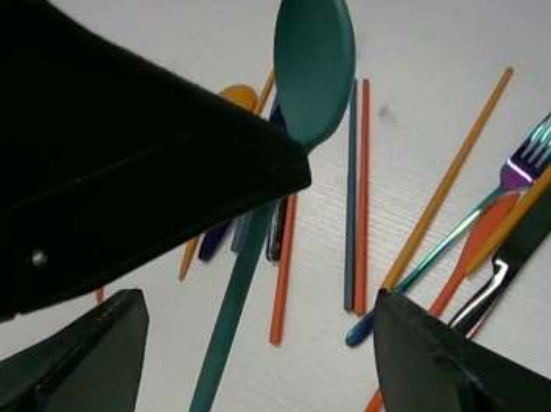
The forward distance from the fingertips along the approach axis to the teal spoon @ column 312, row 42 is 2.2 inches.
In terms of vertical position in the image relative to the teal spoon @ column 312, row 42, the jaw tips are further down.
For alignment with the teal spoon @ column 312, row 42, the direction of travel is right.
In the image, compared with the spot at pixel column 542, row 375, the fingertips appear higher.
